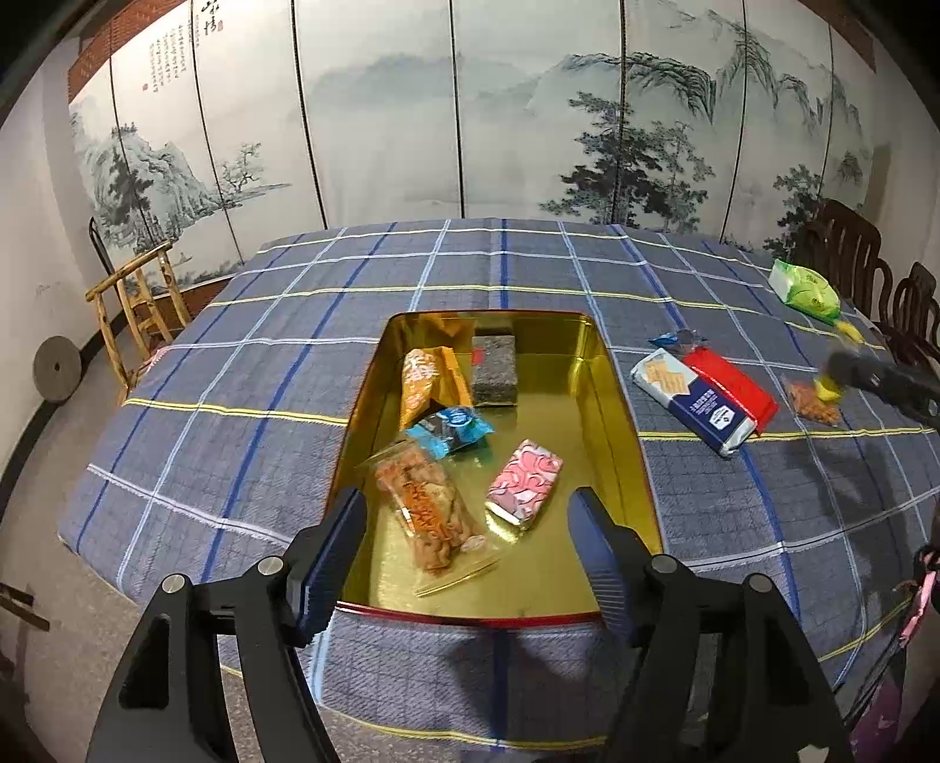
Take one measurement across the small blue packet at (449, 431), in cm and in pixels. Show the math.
Actual size ≈ 2.9 cm
Opposite edges: (439, 410), (458, 448)
Size in pixels = √((458 - 439)² + (448 - 410)²) = 42 px
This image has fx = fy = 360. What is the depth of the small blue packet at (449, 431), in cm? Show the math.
Depth = focal length × actual size / size in pixels = 360 × 2.9 / 42 = 24.9 cm
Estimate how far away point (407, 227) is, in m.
0.607
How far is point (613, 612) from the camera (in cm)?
6.8
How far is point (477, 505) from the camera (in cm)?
22.9
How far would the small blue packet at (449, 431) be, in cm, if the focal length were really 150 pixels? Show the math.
Depth = focal length × actual size / size in pixels = 150 × 2.9 / 42 = 10.4 cm
